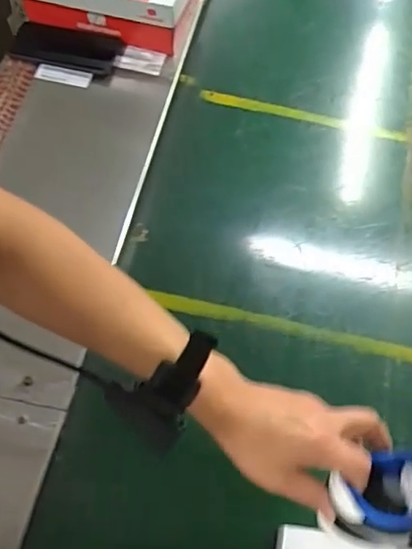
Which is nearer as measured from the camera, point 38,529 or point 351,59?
point 38,529

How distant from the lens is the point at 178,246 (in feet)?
2.614

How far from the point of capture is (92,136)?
0.856m

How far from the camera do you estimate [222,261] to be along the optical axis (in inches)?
30.30

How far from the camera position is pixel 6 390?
66.4cm

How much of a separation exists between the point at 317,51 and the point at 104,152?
1.339 feet

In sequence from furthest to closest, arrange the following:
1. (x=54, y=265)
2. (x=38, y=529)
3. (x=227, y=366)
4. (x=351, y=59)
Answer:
(x=351, y=59) → (x=38, y=529) → (x=227, y=366) → (x=54, y=265)

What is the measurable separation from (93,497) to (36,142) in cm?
51.1

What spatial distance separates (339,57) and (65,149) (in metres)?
0.474

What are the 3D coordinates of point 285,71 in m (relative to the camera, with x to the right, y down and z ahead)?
(0.139, -0.353, 0.963)

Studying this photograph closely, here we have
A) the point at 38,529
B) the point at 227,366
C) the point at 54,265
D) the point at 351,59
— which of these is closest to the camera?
the point at 54,265

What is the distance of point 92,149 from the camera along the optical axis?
85.6 cm

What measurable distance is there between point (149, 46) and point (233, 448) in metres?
0.657

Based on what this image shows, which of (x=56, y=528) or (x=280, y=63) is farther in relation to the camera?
(x=280, y=63)

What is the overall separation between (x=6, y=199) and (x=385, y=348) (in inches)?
19.25

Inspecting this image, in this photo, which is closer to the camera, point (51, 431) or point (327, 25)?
point (51, 431)

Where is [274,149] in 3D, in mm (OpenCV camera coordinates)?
(103, -188, 834)

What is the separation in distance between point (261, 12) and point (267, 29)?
1.19 inches

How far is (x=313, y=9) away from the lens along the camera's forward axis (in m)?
0.960

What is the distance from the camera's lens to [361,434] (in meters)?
0.447

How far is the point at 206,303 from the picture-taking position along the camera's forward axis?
0.727m

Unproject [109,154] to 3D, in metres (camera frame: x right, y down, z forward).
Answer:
(-0.144, -0.181, 0.853)

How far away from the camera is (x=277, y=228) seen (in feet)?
2.703
